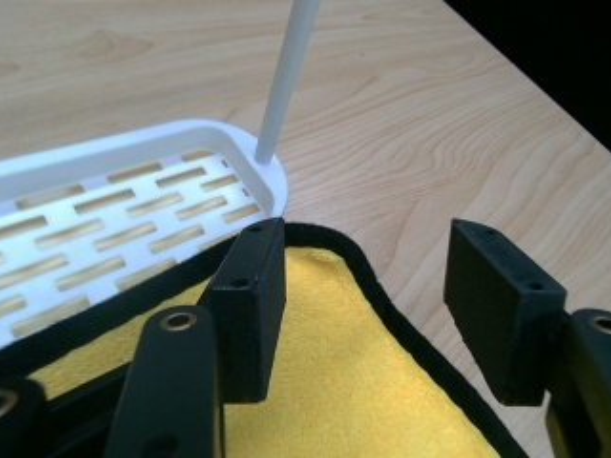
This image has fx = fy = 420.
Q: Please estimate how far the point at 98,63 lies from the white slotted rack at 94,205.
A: Approx. 3.9 in.
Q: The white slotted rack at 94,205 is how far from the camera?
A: Approx. 6.4 in.
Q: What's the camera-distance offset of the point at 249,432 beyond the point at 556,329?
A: Approx. 2.6 in.
